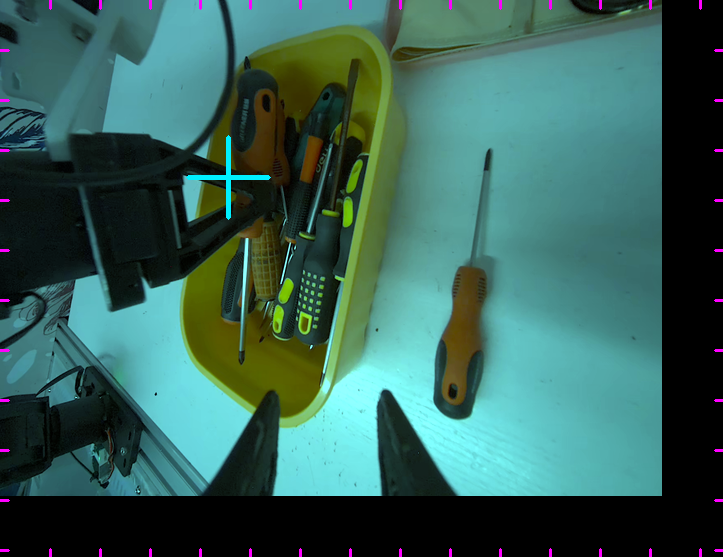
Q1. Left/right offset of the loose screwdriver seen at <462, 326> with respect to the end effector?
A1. 8.2 centimetres right.

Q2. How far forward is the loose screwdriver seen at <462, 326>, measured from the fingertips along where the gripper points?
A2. 6.6 centimetres.

